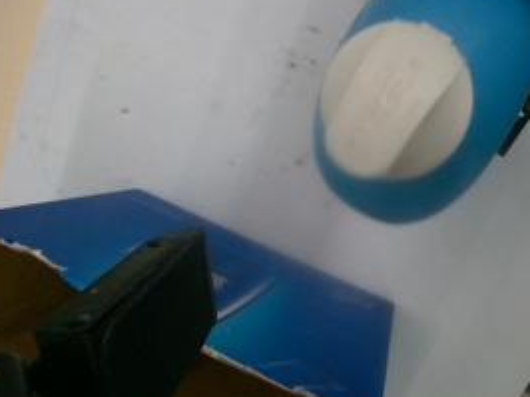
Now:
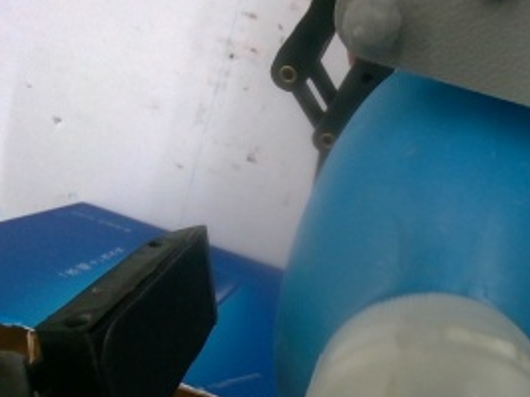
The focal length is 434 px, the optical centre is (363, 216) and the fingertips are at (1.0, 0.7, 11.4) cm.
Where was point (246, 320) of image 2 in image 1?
[281, 315]
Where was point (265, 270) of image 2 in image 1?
[303, 270]
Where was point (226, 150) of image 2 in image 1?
[276, 152]
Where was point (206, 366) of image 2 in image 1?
[252, 348]
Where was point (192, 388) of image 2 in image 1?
[242, 365]
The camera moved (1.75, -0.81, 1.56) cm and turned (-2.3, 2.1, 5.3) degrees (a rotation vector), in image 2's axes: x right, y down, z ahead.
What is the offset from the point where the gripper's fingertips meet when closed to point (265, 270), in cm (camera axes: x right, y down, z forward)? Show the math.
In image 1: (303, 270)
Lens distortion: small
With the camera's turn undone = (303, 270) rotated by (2.3, -2.1, -5.3) degrees = (291, 259)
Shift in x = 291 - 265 = 26 px
Pixels from centre = 291 - 363 = -72 px
Depth = (focal length * move right - pixels from centre * move ahead) / shift = (434 * 1.75 - (-72) * 1.56) / 26 = (759.5 - (-112.32)) / 26 = 871.82 / 26 = 33.5 cm
Right of the camera = (x - centre x) * depth / focal length = (265 - 363) * 33.5 / 434 = -7.6 cm
Down from the camera = (y - centre y) * depth / focal length = (270 - 216) * 33.5 / 434 = 4.2 cm
Offset = (right, down, depth) - fingertips = (-7.6, 4.2, 33.5) - (1.0, 0.7, 11.4) = (-8.6, 3.5, 22.1) cm
Would the fingertips close on that exact spot? no
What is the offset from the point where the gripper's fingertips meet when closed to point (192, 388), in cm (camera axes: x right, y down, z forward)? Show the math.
In image 1: (242, 365)
Lens distortion: small
With the camera's turn undone = (242, 365) rotated by (2.3, -2.1, -5.3) degrees = (240, 358)
Shift in x = 240 - 192 = 48 px
Pixels from centre = 240 - 363 = -123 px
Depth = (focal length * move right - pixels from centre * move ahead) / shift = (434 * 1.75 - (-123) * 1.56) / 48 = (759.5 - (-191.88)) / 48 = 951.38 / 48 = 19.8 cm
Right of the camera = (x - centre x) * depth / focal length = (192 - 363) * 19.8 / 434 = -7.8 cm
Down from the camera = (y - centre y) * depth / focal length = (388 - 216) * 19.8 / 434 = 7.8 cm
Offset = (right, down, depth) - fingertips = (-7.8, 7.8, 19.8) - (1.0, 0.7, 11.4) = (-8.8, 7.1, 8.4) cm
Would the fingertips close on that exact spot? no
